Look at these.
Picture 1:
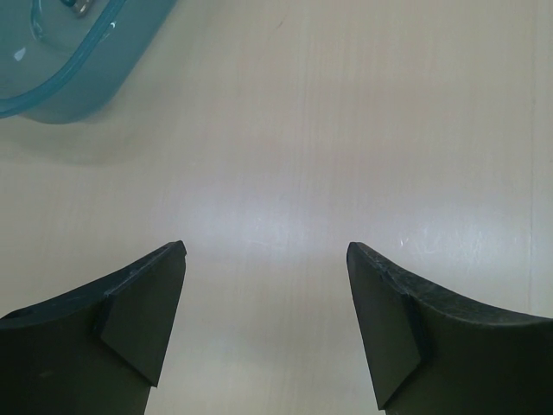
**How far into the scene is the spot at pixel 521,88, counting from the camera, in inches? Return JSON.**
{"estimate_in": 11.1}

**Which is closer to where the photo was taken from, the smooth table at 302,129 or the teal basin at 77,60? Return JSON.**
{"estimate": "teal basin"}

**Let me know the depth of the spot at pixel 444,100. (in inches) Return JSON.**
{"estimate_in": 11.2}

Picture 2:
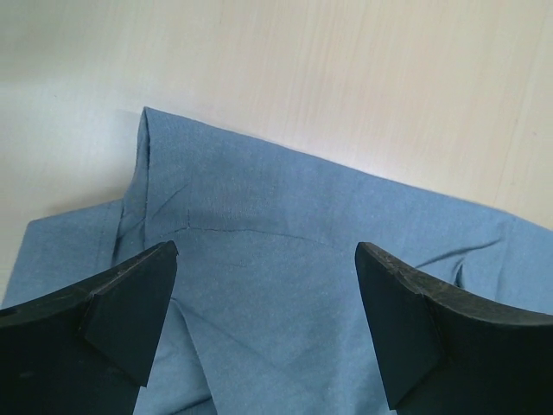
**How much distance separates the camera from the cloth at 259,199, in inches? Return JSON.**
{"estimate_in": 8.5}

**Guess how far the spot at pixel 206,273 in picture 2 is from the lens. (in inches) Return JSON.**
{"estimate_in": 8.2}

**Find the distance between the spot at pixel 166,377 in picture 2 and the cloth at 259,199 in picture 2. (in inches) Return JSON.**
{"estimate_in": 4.9}

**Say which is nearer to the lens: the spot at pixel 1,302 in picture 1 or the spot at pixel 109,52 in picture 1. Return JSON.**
{"estimate": "spot at pixel 109,52 in picture 1"}

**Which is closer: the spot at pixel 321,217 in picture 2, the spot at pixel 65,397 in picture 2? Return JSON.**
{"estimate": "spot at pixel 65,397 in picture 2"}

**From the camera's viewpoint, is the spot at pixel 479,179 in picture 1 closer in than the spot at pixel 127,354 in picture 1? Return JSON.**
{"estimate": false}

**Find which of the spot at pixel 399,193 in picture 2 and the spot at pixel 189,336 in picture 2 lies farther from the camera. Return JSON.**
{"estimate": "spot at pixel 399,193 in picture 2"}

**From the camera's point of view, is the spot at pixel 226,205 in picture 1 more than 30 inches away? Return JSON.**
{"estimate": false}

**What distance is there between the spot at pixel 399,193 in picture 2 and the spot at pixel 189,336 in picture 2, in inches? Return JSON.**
{"estimate_in": 6.8}

